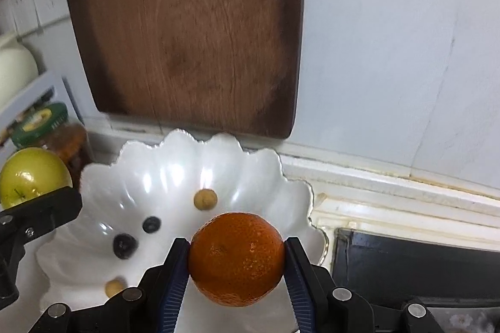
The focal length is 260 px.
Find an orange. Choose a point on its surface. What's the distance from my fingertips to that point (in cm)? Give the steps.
Where the fingertips would meet: pixel (238, 245), depth: about 12.9 cm
Orange: pixel (235, 252), depth: about 10.3 cm
Ahead = object depth - fingertip depth = 10.3 - 12.9 = -2.6 cm
Right of the fingertips: about -0.1 cm
Down from the fingertips: about -0.4 cm
Total distance = sqrt(ahead^2 + right^2 + down^2) = sqrt((-2.6)^2 + (-0.1)^2 + (-0.4)^2) = 2.6 cm
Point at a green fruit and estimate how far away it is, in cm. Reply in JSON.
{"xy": [34, 171], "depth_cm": 10.8}
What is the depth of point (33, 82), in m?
0.283
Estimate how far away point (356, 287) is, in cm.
23.3
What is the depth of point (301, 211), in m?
0.250
